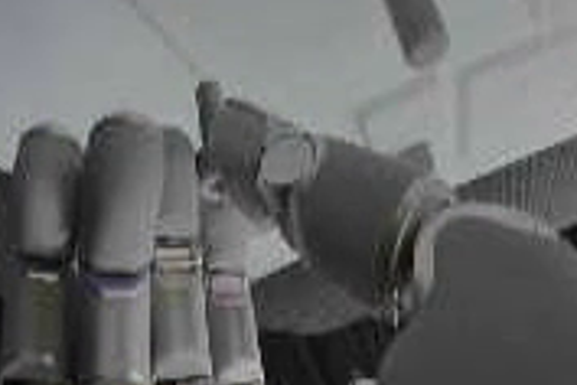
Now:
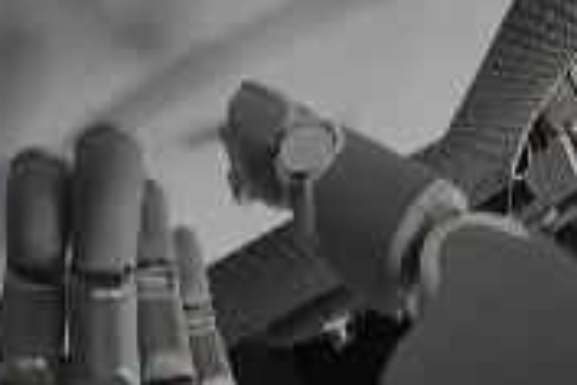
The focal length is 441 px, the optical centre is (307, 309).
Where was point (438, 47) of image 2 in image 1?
out of view
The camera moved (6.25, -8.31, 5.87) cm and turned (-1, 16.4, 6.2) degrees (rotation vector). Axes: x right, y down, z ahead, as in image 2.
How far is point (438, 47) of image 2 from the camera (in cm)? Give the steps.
In image 1: out of view, so can't triangulate
Depth by eye ≈ 16.0 cm
